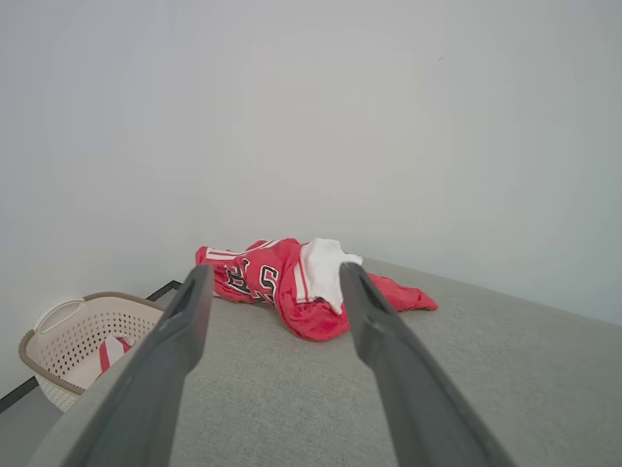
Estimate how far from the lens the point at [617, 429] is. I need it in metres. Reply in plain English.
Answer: Close to 0.292 metres.
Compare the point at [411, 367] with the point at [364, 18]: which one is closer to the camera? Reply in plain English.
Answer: The point at [411, 367] is the nearer one.
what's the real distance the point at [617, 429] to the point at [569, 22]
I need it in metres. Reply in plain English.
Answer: Around 0.547 metres.
